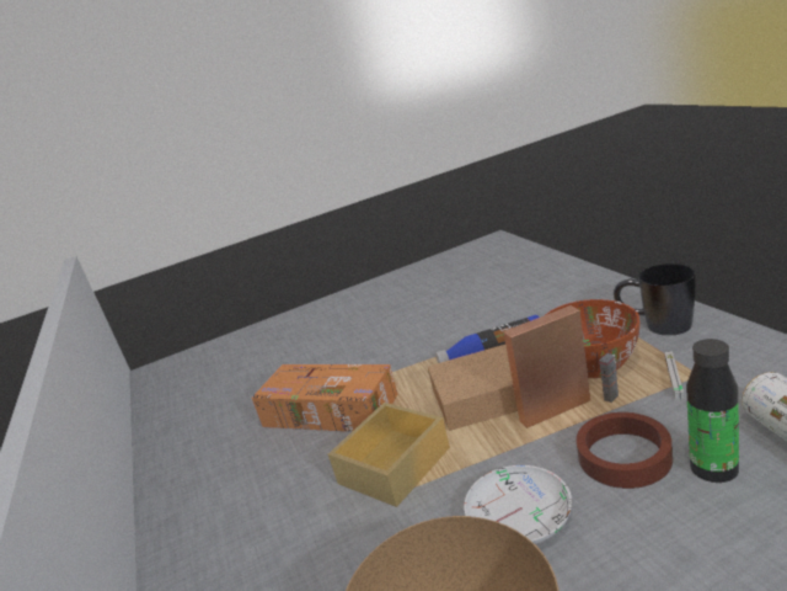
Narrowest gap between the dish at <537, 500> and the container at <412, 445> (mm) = 72 mm
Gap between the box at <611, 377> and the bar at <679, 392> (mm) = 62 mm
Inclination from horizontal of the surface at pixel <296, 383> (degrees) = 0°
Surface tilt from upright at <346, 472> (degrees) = 0°
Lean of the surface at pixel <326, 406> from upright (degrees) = 1°
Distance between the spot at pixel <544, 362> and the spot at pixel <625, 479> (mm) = 157 mm
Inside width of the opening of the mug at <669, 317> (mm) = 69 mm
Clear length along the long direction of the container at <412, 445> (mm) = 96 mm
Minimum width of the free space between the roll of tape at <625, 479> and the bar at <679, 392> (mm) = 70 mm
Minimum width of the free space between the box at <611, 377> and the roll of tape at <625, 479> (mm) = 49 mm
